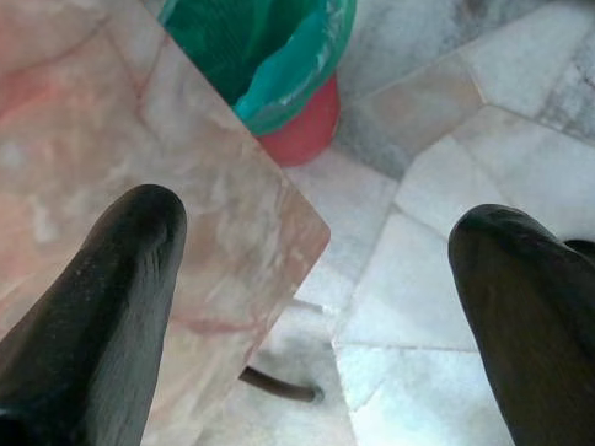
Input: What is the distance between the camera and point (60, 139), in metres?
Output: About 0.218 m from the camera.
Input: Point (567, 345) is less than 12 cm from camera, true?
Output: yes
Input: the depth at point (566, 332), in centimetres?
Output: Its depth is about 6.7 cm.
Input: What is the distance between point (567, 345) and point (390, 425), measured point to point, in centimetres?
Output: Approximately 69.2 cm.
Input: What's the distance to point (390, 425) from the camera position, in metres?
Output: Point (390, 425) sits about 0.699 m away.
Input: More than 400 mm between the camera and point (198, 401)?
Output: yes
